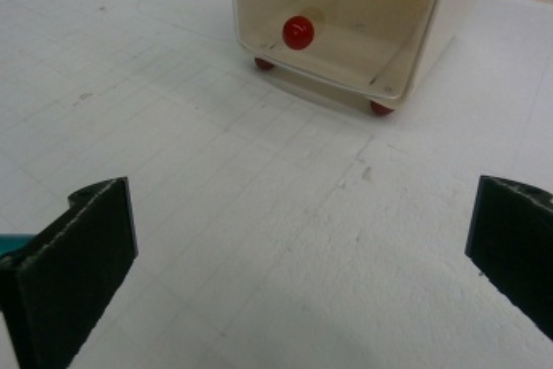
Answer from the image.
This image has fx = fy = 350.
| the small red ball-shaped knob at column 299, row 29 width estimate | 1.6 cm |
| depth at the small red ball-shaped knob at column 299, row 29 | 18.4 cm |
